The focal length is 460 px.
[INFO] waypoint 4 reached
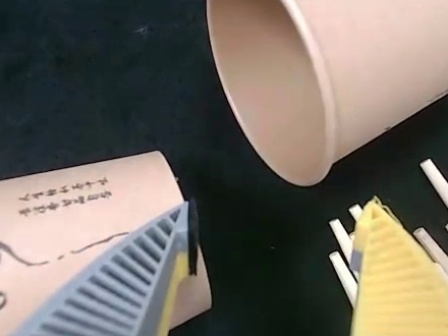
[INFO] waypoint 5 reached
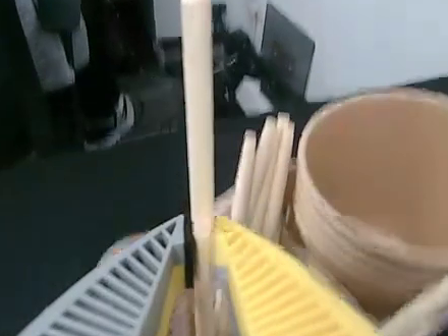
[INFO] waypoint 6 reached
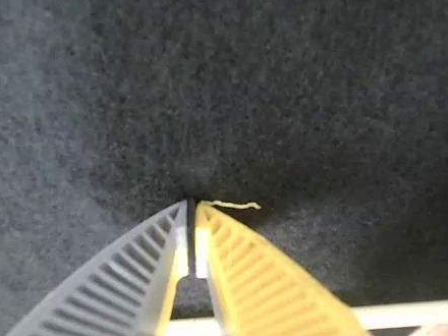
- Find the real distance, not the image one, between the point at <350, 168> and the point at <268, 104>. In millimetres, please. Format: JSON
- {"answer_mm": 33}
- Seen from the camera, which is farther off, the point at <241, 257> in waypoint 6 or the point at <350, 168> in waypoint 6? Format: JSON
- {"answer": "point at <350, 168> in waypoint 6"}
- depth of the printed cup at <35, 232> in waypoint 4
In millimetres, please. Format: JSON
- {"answer_mm": 112}
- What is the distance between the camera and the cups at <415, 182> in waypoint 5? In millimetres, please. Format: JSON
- {"answer_mm": 194}
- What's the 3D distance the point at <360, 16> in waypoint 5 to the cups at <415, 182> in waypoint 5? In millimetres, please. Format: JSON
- {"answer_mm": 772}
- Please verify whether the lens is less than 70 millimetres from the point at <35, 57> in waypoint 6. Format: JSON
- {"answer": false}
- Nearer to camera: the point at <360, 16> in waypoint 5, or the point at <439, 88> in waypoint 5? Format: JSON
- {"answer": "point at <439, 88> in waypoint 5"}
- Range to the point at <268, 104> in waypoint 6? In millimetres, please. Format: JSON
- {"answer_mm": 122}
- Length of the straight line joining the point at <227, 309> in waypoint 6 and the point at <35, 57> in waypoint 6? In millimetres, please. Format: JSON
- {"answer_mm": 74}
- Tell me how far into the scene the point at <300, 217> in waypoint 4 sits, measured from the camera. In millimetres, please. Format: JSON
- {"answer_mm": 184}
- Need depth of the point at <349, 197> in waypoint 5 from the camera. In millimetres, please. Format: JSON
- {"answer_mm": 204}
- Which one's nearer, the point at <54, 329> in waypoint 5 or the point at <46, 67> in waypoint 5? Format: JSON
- {"answer": "point at <54, 329> in waypoint 5"}
